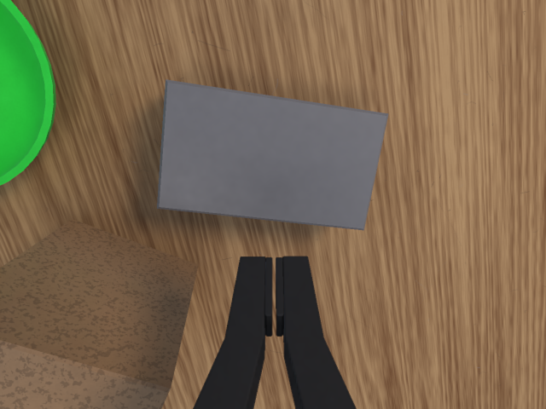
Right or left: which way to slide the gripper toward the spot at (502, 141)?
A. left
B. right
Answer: B
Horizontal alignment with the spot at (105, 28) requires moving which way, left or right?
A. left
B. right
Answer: A
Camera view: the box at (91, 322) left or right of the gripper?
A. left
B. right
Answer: A
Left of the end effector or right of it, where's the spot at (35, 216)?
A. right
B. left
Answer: B
